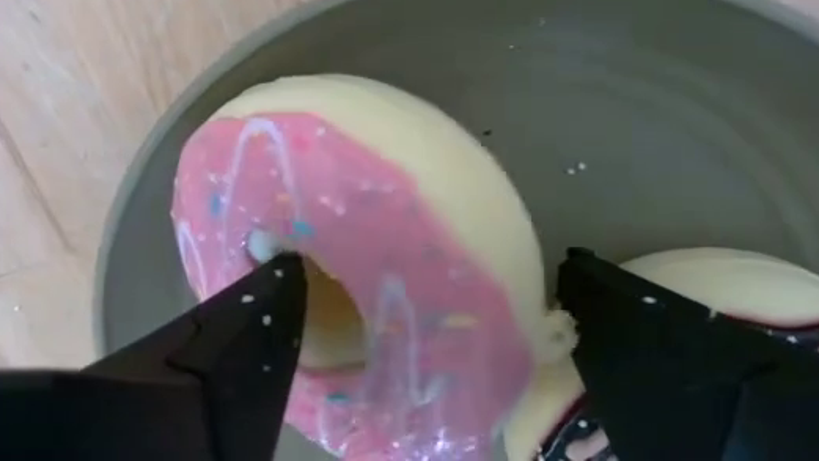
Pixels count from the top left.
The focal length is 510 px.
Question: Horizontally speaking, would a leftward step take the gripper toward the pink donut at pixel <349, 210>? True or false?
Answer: true

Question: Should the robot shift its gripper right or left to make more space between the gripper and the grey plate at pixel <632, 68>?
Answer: left

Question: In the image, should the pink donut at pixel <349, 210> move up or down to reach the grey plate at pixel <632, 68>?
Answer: up

